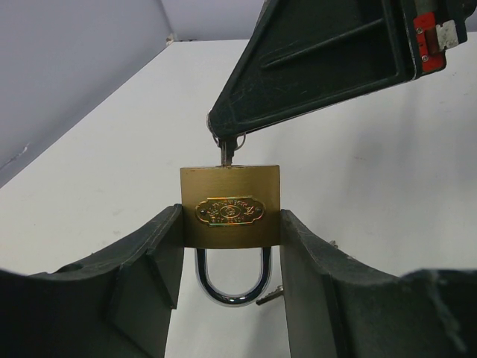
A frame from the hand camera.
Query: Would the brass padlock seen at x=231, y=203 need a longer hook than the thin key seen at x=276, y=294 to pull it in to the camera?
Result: No.
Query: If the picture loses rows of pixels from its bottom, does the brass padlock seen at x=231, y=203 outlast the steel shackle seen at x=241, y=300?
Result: Yes.
